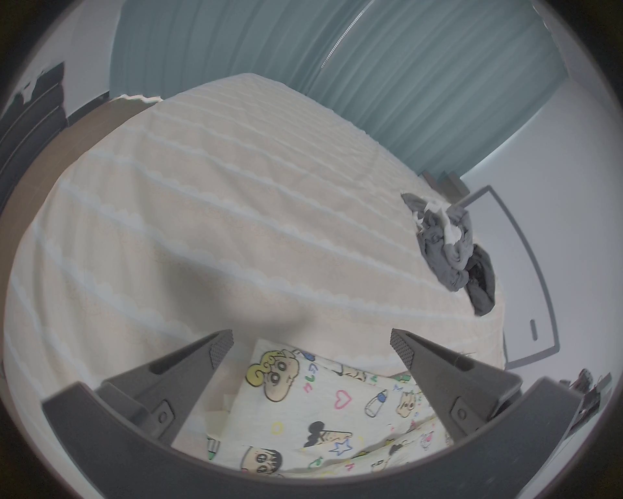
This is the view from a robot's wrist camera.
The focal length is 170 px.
So which is further, pixel [253, 124] or pixel [450, 183]?
Answer:
Pixel [450, 183] is more distant.
quick q: pixel [197, 239] farther from cam than pixel [234, 201]? True or false?
Answer:
false
Tell me the distance between the camera and pixel [175, 274].
Answer:
The depth is 13.4 centimeters.
What's the depth to pixel [362, 383]?
Answer:
Maybe 16.2 centimeters.
Pixel [198, 130] and pixel [197, 239]: distance?
Answer:
24.1 centimeters
What distance is pixel [198, 130] from the camera at?
Answer:
The camera is 23.6 centimeters from pixel [198, 130].
